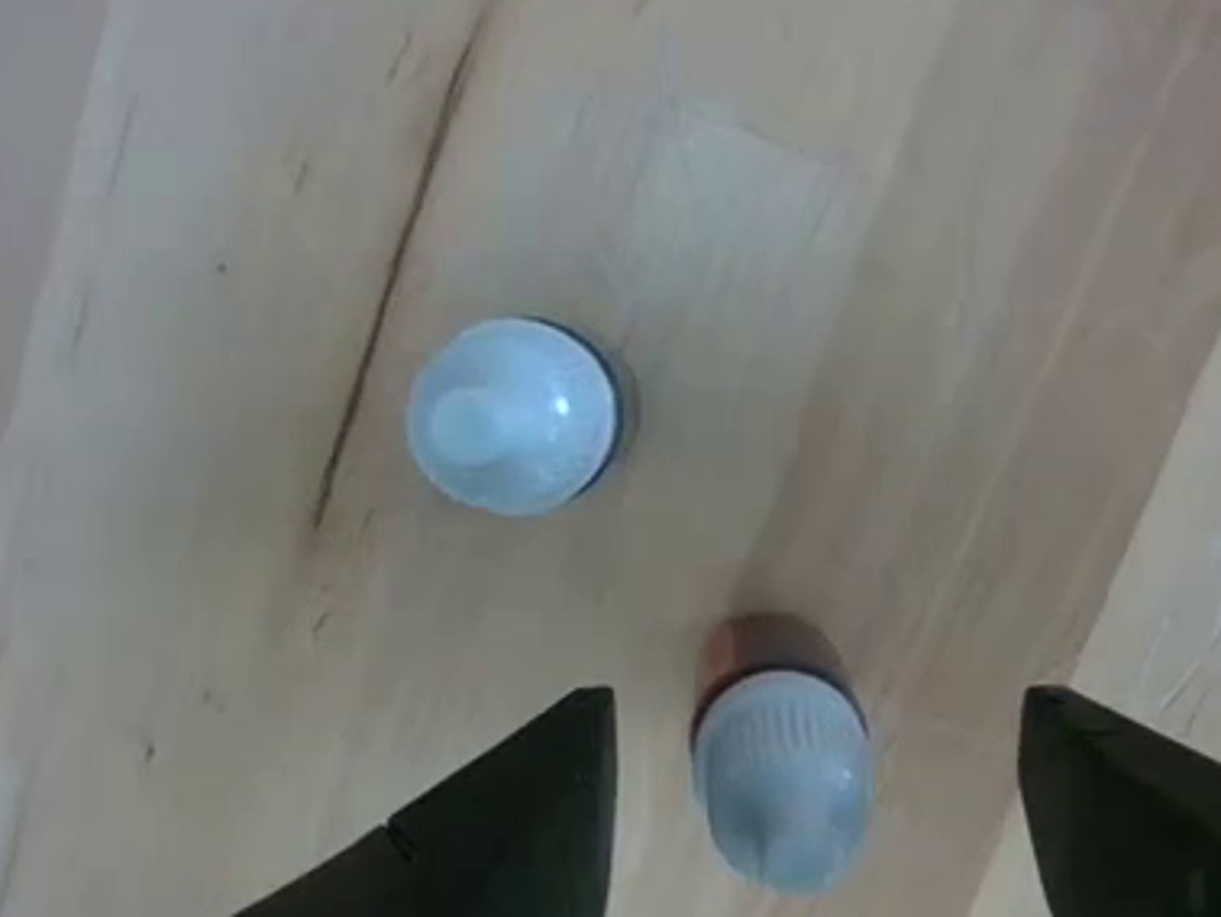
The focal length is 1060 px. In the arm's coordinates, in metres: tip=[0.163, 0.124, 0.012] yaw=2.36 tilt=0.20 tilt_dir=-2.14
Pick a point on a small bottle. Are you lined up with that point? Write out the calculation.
Small bottle: pixel (780, 734)
Spot straight below the gripper: (842, 746)
Gap right in the picture ≈ -0.006 m
Gap up in the picture ≈ 0.005 m
Picture right, in the arm's axes = (cos(yaw), sin(yaw)) = (cos(2.36), sin(2.36)) = (-0.710, 0.704)
Picture up, in the arm's axes = (-sin(yaw), cos(yaw)) = (-0.704, -0.710)
Move = gap right × picture right + gap up × picture up = -0.006 × (-0.710, 0.704) + 0.005 × (-0.704, -0.710) = (0.001, -0.008) m
Goal = tip + move = (0.163, 0.124) + (0.001, -0.008) = (0.164, 0.116) m
Length of the move = √(0.001² + (-0.008)²) = 0.008 m
Lined up (within 0.02 m)? 0.008 < 0.02, so yes
